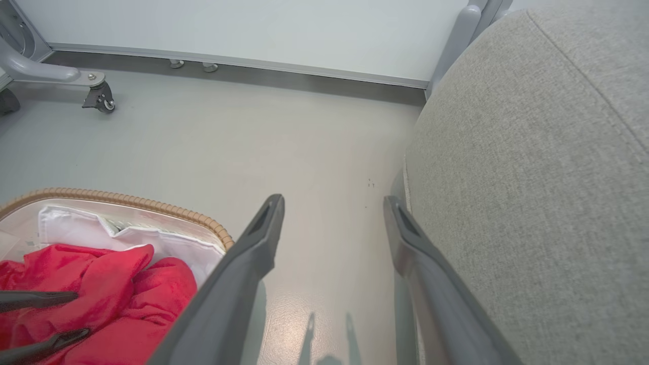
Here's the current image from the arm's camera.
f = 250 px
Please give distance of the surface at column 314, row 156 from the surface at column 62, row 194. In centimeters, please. ~37.4 centimetres
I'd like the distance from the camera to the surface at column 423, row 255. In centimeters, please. The camera is 7.6 centimetres from the surface at column 423, row 255.
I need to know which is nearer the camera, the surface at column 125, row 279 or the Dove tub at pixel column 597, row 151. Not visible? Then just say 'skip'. skip
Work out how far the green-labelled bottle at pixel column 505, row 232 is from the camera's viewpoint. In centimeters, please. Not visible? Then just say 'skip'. skip
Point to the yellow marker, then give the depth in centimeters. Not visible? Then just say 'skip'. skip
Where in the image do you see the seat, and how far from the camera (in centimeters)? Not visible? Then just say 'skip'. column 533, row 178, 14.8 centimetres
